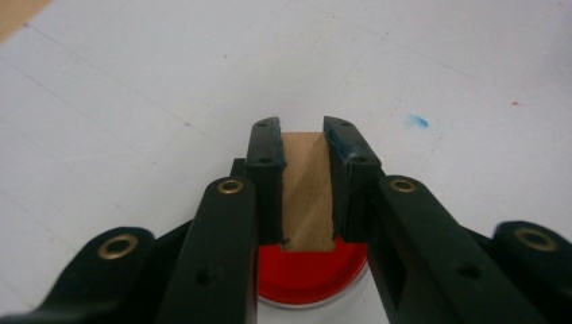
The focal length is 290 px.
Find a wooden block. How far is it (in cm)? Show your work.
Location: (306, 192)
Opposite edges: (303, 133), (309, 250)
Size in pixels = sqrt((309 - 303)^2 + (250 - 133)^2) = 117 px
Physical size: about 3.9 cm
Depth = focal length * physical size / size in pixels = 290 * 3.9 / 117 = 9.7 cm
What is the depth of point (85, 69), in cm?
19.5
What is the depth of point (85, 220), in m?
0.159
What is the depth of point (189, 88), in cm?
18.6
